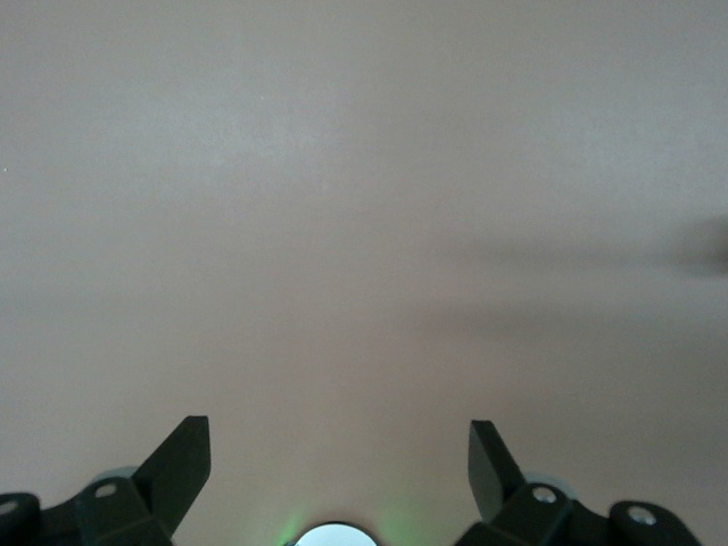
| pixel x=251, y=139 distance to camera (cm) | 58.2 |
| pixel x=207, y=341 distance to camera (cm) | 64.4 |
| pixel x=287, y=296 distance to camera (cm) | 62.6 |
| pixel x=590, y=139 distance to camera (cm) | 57.1 |
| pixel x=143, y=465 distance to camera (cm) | 11.7 |
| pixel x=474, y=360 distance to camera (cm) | 63.9 |
